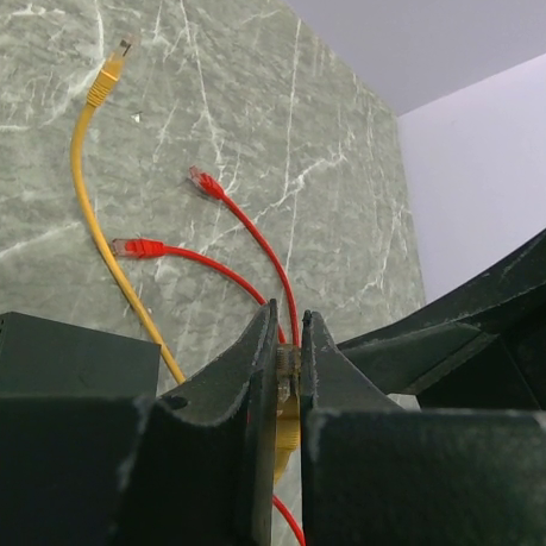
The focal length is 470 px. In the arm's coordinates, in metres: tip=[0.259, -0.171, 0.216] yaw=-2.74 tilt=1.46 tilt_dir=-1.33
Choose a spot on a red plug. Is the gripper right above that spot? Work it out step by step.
Red plug: pixel (202, 180)
Going straight down, the gripper lands at: (15, 386)
Gap right in the image: about 0.101 m
Gap up in the image: about 0.204 m
Image right, in the arm's axes = (cos(yaw), sin(yaw)) = (cos(-2.74), sin(-2.74)) = (-0.920, -0.391)
Image up, in the arm's axes = (-sin(yaw), cos(yaw)) = (0.391, -0.920)
Move = gap right * image right + gap up * image up = 0.101 * (-0.920, -0.391) + 0.204 * (0.391, -0.920) = (-0.013, -0.227) m
Goal = tip + move = (0.259, -0.171) + (-0.013, -0.227) = (0.246, -0.398) m
Length of the move = sqrt((-0.013)^2 + (-0.227)^2) = 0.227 m
Lined up (within 0.02 m)? 0.227 >= 0.02, so no
